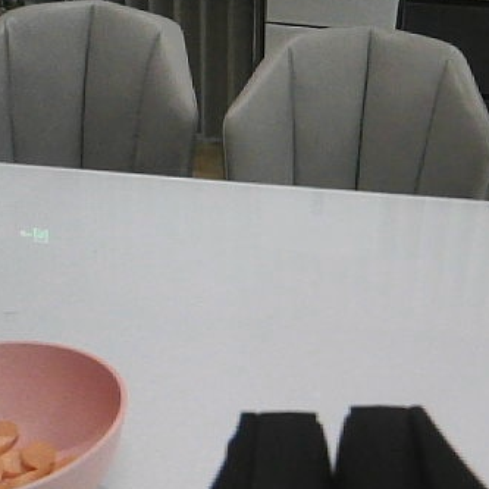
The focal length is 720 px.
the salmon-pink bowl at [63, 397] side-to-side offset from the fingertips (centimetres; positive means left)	+14.2
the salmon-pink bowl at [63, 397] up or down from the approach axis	down
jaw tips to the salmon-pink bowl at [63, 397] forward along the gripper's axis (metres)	0.247
